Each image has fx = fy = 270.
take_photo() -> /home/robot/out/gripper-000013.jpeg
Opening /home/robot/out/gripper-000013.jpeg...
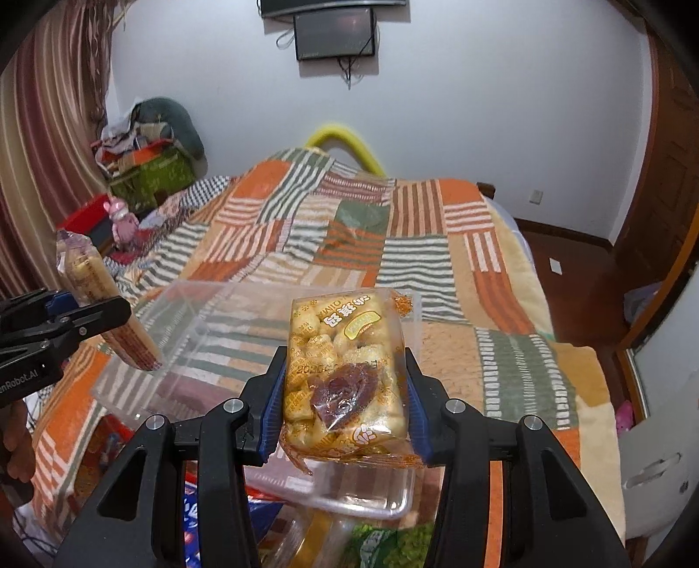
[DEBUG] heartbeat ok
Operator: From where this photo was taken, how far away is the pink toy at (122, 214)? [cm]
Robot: About 78.3 centimetres from the camera.
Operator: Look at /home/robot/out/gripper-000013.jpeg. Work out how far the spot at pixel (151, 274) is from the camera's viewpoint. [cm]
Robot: About 48.4 centimetres.
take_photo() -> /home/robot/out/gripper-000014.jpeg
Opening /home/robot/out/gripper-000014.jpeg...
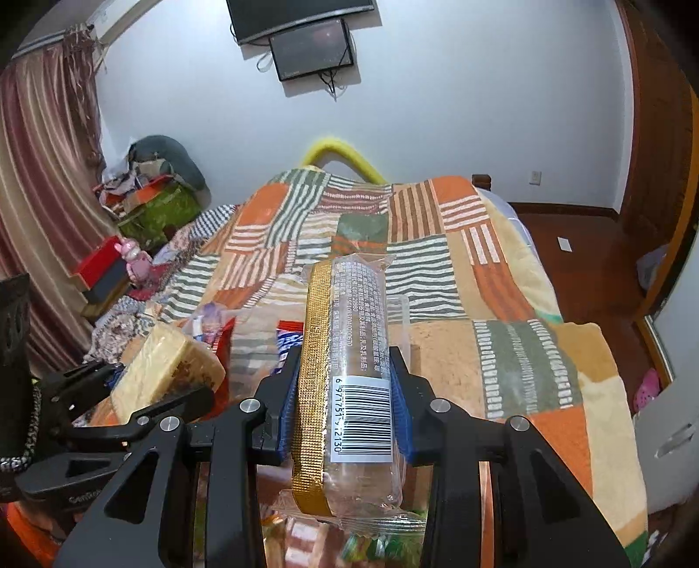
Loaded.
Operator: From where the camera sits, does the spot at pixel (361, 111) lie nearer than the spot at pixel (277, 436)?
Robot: no
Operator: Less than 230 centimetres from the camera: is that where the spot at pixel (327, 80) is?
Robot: yes
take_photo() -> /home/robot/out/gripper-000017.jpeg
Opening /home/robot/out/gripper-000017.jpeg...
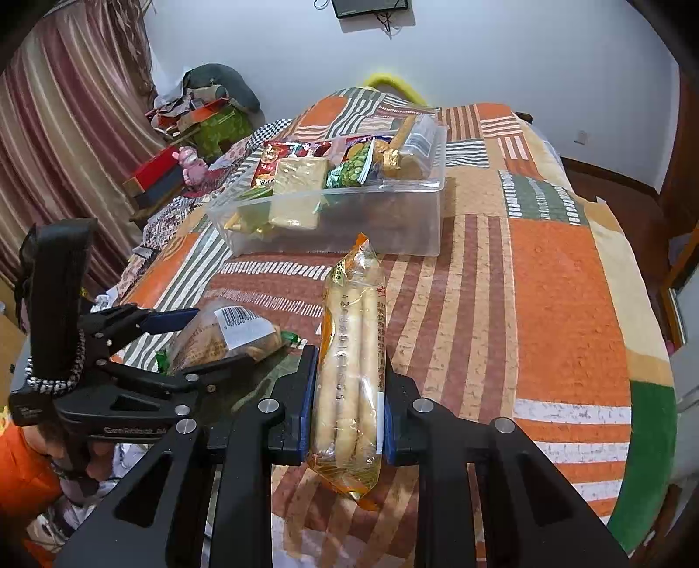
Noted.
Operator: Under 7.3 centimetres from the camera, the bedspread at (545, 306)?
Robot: no
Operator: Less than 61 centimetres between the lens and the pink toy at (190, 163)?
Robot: no
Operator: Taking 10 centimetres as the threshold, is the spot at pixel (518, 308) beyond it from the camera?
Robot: yes
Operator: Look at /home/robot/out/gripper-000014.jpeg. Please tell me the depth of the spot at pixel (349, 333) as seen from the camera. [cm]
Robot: That's 10.6 centimetres.
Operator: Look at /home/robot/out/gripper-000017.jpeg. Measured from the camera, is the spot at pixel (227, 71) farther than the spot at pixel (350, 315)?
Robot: yes
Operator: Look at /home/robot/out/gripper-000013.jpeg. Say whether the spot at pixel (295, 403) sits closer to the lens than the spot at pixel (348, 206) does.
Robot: yes
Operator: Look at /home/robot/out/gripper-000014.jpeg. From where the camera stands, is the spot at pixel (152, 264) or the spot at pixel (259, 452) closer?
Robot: The spot at pixel (259, 452) is the nearer one.
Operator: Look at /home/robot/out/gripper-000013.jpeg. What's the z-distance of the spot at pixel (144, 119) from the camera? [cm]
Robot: 112.3 centimetres or so.
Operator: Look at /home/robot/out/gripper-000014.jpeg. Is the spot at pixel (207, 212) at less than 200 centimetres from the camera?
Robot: yes
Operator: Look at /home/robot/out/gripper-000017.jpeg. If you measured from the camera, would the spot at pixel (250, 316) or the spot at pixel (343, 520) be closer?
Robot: The spot at pixel (343, 520) is closer to the camera.
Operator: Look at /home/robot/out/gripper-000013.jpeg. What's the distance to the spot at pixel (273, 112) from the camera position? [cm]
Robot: That's 125.9 centimetres.
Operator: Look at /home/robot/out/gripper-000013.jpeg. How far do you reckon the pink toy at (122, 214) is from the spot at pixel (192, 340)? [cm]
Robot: The distance is about 92.2 centimetres.
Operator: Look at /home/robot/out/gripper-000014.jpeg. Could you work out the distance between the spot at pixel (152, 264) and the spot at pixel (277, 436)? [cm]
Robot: It's about 121.5 centimetres.
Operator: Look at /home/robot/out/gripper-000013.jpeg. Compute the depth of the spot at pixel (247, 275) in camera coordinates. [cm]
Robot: Looks like 41.0 centimetres.
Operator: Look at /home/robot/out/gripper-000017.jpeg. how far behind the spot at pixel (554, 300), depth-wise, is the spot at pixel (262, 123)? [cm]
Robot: Close to 148.6 centimetres.
